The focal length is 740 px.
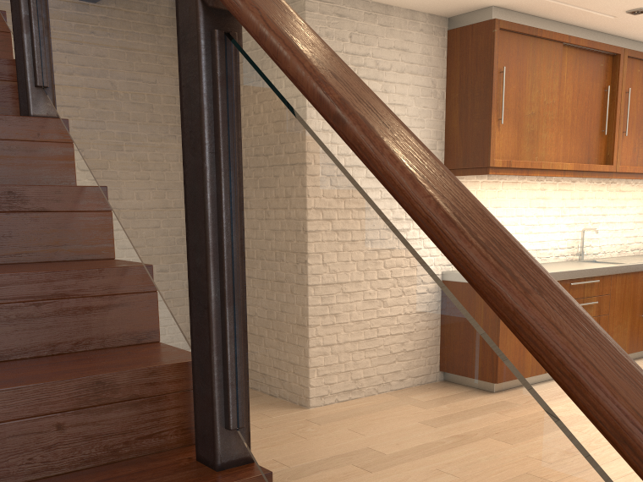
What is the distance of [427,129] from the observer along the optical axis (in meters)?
5.77

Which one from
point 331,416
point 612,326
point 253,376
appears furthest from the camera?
point 612,326

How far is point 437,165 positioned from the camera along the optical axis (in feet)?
3.34

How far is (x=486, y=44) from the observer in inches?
219

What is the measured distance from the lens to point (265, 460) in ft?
4.39

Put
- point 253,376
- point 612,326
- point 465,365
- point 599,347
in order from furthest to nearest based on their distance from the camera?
point 612,326
point 253,376
point 465,365
point 599,347

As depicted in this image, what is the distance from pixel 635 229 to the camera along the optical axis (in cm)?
766

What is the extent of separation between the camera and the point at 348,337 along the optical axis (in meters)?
1.13

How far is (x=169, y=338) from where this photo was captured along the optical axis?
6.19m

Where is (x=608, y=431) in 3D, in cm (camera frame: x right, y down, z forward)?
(29, 19, 73)

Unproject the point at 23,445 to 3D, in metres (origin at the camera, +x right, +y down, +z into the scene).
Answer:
(-0.57, 0.38, 1.36)

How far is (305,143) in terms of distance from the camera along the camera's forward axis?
120 centimetres

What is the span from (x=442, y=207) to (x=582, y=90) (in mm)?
5850

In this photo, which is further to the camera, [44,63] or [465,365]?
[44,63]

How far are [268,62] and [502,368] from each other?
475 cm

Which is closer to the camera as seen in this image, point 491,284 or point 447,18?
point 491,284

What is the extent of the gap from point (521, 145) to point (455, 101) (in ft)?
1.98

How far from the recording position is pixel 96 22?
184 cm

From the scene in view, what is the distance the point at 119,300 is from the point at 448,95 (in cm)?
452

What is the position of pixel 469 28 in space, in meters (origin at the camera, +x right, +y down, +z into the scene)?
(1.08, -1.52, 5.67)

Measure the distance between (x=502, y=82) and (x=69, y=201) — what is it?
431cm

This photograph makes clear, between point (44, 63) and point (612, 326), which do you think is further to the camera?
point (612, 326)

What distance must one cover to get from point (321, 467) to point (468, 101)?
483cm
